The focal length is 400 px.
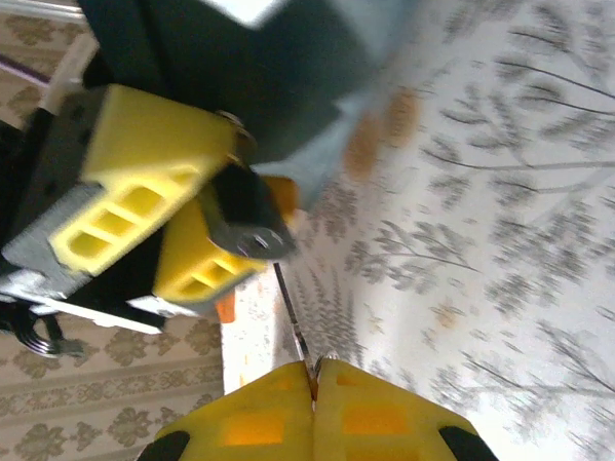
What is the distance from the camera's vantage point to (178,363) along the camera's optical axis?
74.1 centimetres

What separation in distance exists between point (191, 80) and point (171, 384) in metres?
0.73

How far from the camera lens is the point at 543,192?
130 millimetres

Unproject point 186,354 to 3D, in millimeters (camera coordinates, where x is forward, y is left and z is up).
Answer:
(748, 227, -232)

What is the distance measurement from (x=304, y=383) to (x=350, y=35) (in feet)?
0.26

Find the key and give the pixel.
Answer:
[290, 313]

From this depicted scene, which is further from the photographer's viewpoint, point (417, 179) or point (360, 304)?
point (360, 304)

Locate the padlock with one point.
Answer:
[245, 219]

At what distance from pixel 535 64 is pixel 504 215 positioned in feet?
0.17

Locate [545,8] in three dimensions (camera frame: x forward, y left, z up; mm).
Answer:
(127, -76, 71)

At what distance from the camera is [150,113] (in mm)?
112

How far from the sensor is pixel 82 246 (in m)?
0.12

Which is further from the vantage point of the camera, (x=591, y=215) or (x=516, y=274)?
(x=516, y=274)

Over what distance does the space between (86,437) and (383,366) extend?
67.9 cm

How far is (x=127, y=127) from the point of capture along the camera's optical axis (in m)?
0.11

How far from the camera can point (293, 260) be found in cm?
35.0

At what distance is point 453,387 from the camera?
0.17m

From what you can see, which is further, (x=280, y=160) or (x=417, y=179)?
(x=417, y=179)

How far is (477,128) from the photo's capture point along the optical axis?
154mm
